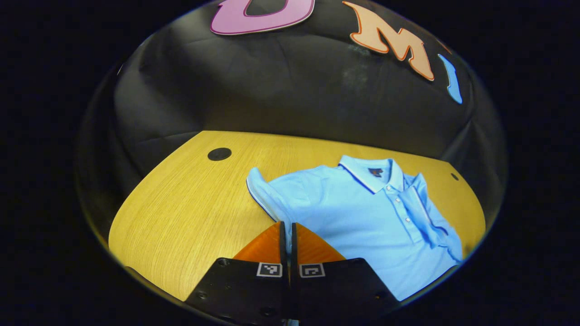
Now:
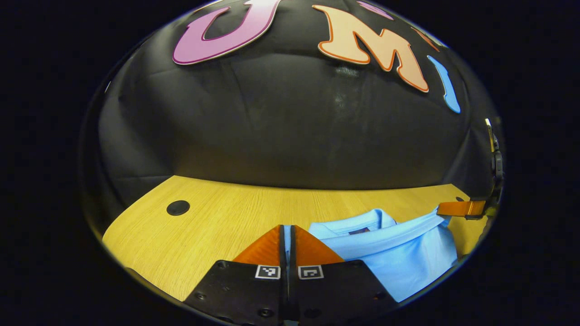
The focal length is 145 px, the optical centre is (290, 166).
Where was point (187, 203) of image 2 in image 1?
[228, 150]
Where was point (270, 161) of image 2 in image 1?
[303, 116]
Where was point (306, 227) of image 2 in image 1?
[333, 166]
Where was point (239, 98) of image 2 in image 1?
[283, 65]
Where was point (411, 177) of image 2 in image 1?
[411, 146]
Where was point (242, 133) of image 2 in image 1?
[284, 92]
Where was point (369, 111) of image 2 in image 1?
[383, 88]
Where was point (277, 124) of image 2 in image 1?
[313, 88]
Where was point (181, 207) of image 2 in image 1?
[222, 153]
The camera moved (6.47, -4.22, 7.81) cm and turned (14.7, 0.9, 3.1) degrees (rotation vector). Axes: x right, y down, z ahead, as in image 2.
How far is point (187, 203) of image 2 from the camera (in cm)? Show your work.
Same point in image 1: (228, 150)
Lens distortion: too large to triangulate
Depth by eye ≈ 23.6 cm
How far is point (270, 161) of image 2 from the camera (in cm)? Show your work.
Same point in image 1: (303, 116)
Lens distortion: too large to triangulate
Depth by eye ≈ 29.5 cm
